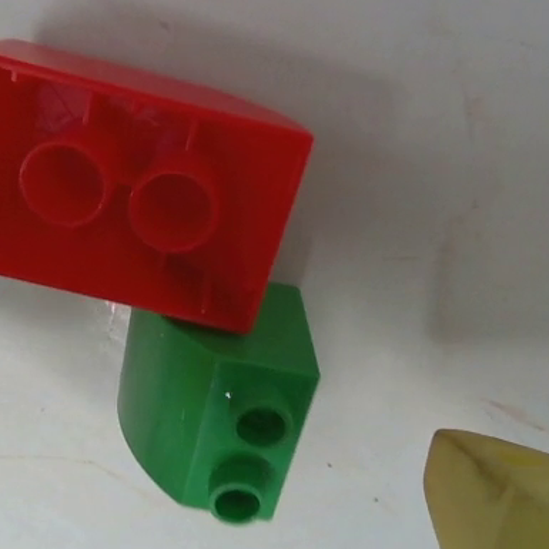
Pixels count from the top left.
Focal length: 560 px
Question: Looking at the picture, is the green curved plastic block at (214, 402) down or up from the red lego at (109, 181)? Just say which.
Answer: Down

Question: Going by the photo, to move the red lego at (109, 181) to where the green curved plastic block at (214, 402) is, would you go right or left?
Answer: Right

